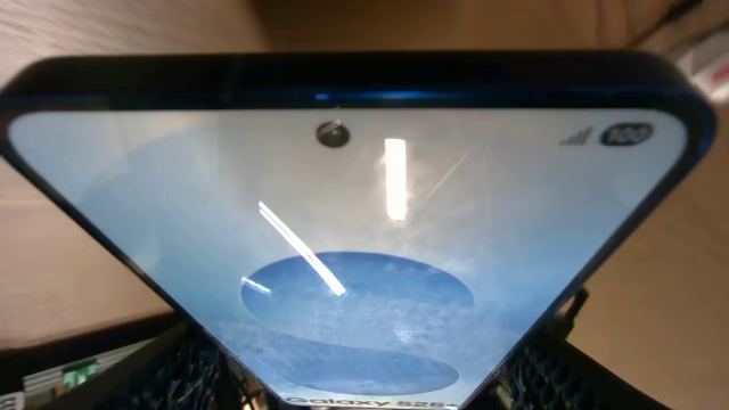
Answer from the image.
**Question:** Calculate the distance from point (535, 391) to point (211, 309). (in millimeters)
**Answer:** 73 mm

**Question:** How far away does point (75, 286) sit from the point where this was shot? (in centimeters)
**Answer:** 23 cm

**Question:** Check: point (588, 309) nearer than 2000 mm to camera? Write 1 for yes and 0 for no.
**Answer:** 1

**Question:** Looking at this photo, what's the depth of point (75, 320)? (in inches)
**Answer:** 11 in

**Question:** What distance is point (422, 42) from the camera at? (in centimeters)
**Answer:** 18 cm

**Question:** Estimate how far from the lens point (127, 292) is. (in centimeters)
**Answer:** 28 cm

